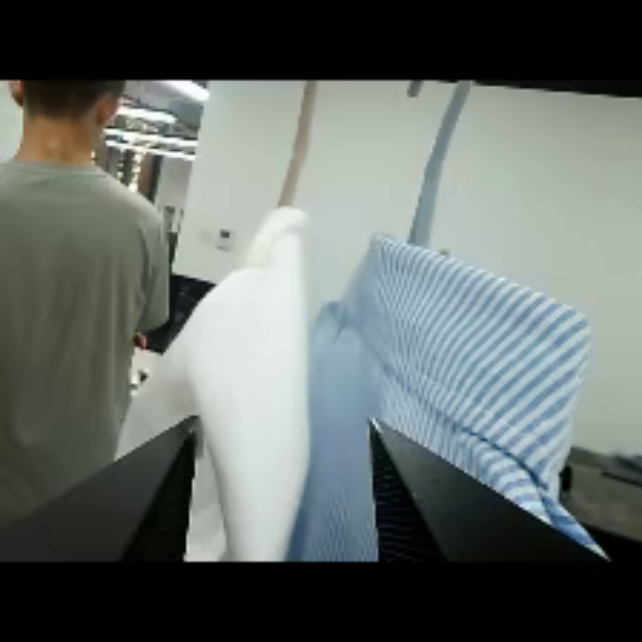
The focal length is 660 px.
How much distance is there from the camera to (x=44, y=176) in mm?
1221

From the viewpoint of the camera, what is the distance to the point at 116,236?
4.119ft

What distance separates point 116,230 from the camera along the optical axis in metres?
1.256

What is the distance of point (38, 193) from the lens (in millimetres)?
1210

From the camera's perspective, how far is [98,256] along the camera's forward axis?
1.239 metres

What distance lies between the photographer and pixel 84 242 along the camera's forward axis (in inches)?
48.22

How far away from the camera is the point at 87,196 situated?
4.070 ft

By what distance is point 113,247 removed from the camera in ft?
4.110
